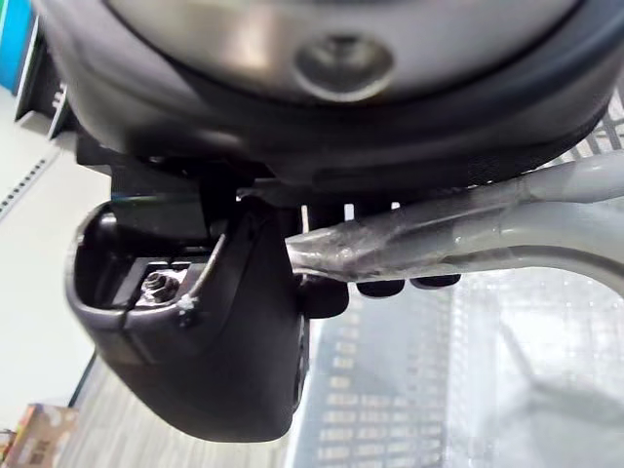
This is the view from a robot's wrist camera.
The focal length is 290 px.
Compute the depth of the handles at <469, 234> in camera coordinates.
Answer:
6.9 cm.
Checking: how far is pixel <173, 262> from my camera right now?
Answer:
6.2 cm.
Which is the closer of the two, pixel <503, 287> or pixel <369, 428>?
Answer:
Pixel <369, 428>.
